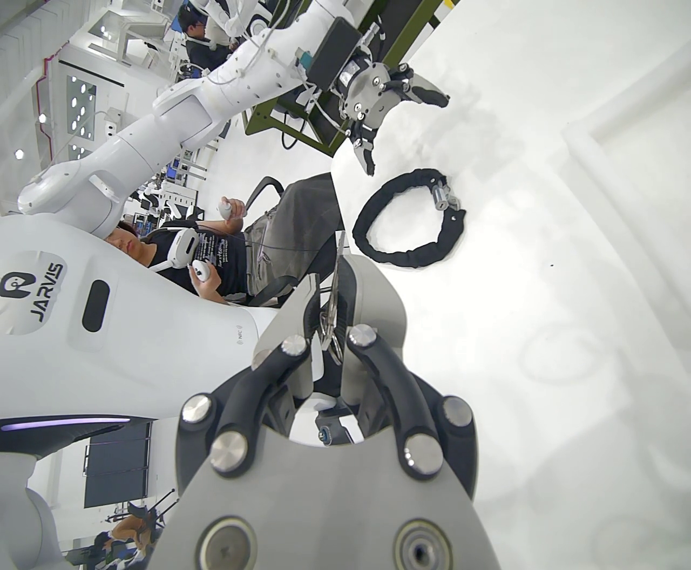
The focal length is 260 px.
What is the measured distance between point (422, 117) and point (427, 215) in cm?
20.7

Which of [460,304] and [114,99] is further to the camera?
[114,99]

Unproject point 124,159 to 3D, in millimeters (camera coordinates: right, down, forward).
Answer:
(-350, -192, 406)

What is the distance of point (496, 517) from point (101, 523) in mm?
6840

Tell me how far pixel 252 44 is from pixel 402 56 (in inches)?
28.44

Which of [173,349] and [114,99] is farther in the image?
[114,99]

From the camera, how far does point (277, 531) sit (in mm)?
48

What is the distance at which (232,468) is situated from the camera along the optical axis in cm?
5.5

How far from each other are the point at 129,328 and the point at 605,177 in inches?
23.42

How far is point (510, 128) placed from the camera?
35.5cm

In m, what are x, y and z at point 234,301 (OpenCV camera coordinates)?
(-0.431, 0.108, 1.070)

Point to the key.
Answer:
(332,315)

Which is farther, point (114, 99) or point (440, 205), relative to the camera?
point (114, 99)

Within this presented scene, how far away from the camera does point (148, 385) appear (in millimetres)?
325

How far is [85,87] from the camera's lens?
3.980 m

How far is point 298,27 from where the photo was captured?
1.168ft

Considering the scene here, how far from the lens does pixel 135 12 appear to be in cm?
328.1

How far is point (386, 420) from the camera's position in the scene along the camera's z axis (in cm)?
6.9
